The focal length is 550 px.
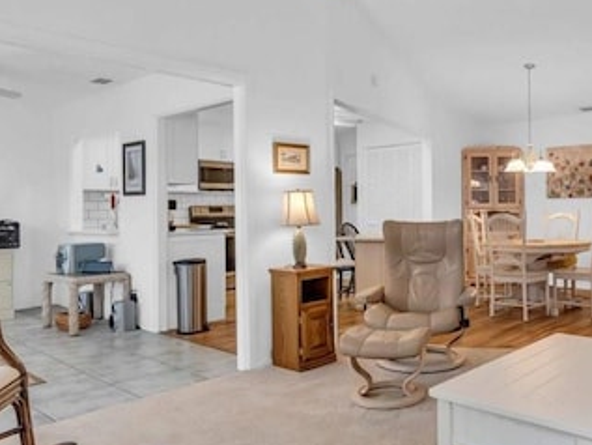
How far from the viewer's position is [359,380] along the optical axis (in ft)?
12.3

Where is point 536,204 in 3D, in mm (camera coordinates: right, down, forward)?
(3255, -233, 6990)

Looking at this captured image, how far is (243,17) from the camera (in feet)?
13.7

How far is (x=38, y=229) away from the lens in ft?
23.8

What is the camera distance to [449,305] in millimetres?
3735

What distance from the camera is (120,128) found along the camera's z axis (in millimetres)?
6116

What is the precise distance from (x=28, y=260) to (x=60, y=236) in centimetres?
42

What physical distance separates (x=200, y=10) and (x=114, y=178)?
2.63m

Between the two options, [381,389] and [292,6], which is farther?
[292,6]

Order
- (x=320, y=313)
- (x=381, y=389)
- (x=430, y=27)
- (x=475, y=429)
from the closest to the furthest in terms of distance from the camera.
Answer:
(x=475, y=429), (x=381, y=389), (x=320, y=313), (x=430, y=27)

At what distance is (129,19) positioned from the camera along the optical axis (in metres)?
3.67

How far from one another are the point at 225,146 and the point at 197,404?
497 centimetres

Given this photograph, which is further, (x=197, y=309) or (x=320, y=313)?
(x=197, y=309)

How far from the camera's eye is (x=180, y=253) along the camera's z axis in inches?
225

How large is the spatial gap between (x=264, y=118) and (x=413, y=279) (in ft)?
5.45

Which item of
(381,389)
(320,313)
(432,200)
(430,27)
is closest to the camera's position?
(381,389)

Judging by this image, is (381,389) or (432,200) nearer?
(381,389)

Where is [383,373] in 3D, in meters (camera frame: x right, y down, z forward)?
(0.63, 1.05, 3.88)

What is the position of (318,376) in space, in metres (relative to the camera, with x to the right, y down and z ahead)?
(0.18, 1.07, 3.95)

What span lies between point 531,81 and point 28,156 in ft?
19.3

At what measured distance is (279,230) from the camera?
4.42m

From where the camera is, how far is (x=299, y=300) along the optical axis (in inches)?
162

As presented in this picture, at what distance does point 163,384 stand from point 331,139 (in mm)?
2217
